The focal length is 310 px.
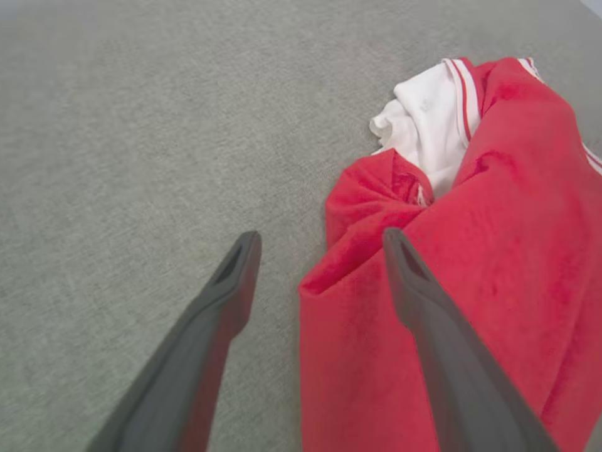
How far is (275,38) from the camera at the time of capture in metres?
0.230

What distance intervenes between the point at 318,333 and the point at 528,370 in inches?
4.04

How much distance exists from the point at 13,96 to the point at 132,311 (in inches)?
6.19

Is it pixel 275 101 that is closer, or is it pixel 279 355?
pixel 279 355

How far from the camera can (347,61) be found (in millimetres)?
226

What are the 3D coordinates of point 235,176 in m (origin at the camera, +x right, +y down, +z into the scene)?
(-0.037, -0.028, 0.181)

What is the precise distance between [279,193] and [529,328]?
14.7cm

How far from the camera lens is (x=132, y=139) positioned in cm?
18.5

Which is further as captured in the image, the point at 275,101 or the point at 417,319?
the point at 275,101

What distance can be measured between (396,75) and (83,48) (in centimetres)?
21.9

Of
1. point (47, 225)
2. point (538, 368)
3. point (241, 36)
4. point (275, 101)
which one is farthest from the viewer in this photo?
point (241, 36)

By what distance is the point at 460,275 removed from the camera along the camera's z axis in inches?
5.26

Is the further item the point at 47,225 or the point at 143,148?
the point at 143,148

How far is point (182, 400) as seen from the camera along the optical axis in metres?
0.058

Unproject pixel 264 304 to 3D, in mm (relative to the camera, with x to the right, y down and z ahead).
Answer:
(-18, 39, 157)

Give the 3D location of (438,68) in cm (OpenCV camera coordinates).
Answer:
(10.2, -11.8, 21.5)

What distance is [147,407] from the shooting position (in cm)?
5.7

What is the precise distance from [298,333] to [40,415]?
0.111 metres

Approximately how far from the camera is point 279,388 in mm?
146

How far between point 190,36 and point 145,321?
0.644 ft

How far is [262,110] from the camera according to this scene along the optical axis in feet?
0.659

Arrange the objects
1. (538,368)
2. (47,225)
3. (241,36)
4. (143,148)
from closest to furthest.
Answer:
1. (538,368)
2. (47,225)
3. (143,148)
4. (241,36)

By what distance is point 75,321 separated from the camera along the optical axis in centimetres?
14.8
